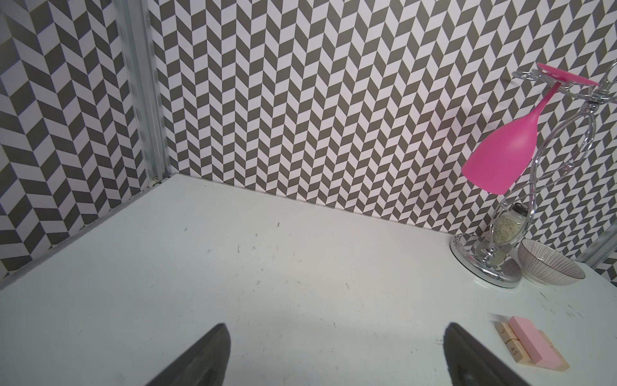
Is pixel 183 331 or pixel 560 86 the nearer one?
pixel 183 331

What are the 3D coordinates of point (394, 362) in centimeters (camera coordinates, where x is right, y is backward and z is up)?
(7.4, -26.0, -17.0)

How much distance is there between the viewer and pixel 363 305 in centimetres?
31.8

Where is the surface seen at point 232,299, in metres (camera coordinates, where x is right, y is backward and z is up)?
(-0.126, -0.271, -0.105)

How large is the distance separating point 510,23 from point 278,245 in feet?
1.846

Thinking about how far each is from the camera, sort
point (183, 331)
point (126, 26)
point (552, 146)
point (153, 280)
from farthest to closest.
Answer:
point (552, 146) > point (126, 26) > point (153, 280) > point (183, 331)

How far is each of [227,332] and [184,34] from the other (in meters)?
0.485

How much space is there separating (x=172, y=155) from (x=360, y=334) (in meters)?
0.510

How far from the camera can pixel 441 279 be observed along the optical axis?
0.415m

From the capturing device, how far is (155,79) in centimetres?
39.7

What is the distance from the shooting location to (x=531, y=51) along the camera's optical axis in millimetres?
415

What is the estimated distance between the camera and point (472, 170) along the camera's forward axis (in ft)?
1.247

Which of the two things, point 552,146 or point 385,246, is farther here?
point 552,146

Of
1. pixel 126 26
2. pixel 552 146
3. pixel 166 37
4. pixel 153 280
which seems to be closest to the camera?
pixel 153 280

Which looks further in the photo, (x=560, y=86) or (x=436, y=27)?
(x=436, y=27)

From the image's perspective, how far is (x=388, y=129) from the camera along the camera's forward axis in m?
0.471

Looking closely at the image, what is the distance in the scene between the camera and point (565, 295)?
471 mm

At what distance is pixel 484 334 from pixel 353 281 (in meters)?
0.210

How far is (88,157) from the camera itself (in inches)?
13.32

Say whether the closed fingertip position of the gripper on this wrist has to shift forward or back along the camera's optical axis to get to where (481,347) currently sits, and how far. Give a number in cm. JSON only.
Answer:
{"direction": "back", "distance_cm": 2.1}

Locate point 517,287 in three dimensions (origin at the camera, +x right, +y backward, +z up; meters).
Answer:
(0.388, -0.453, -0.148)

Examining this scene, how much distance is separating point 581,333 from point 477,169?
13.36 inches

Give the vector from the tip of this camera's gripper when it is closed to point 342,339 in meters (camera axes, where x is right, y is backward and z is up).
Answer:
(0.012, -0.173, -0.097)

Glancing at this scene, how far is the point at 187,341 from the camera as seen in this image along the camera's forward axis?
0.728 feet

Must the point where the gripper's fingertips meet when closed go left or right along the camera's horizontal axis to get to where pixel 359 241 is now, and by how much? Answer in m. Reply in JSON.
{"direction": "right", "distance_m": 0.057}

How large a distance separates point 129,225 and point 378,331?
0.388 meters

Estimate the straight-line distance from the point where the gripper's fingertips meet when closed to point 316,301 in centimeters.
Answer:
21.9
